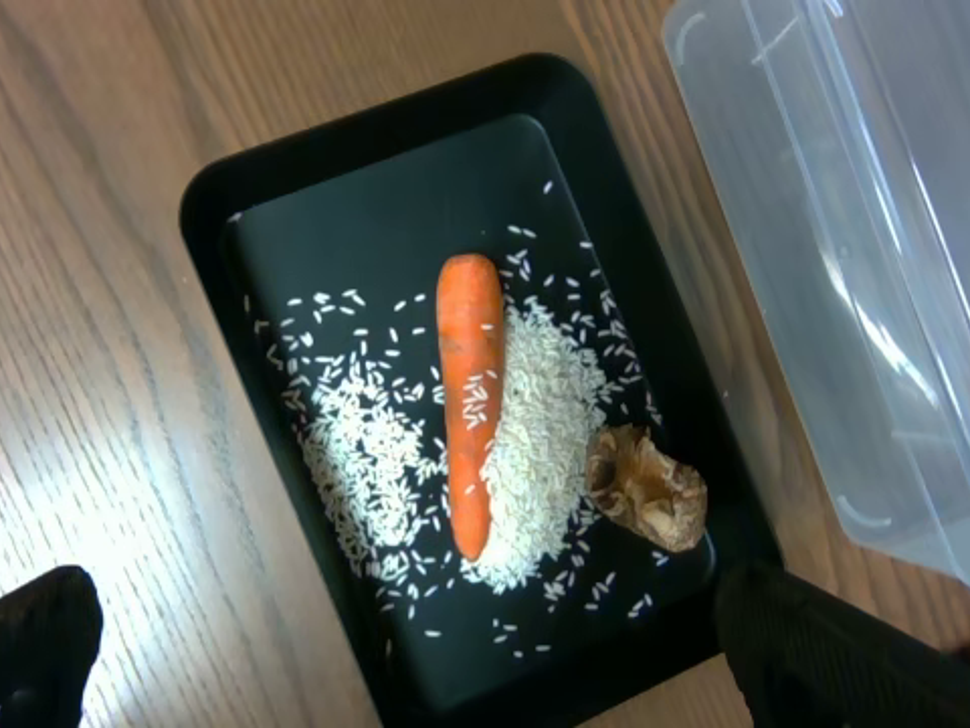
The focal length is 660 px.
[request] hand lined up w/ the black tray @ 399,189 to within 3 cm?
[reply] Yes
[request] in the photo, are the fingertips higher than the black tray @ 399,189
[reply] No
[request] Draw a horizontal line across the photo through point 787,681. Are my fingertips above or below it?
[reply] Above
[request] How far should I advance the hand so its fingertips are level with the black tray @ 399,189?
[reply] 24.7 cm
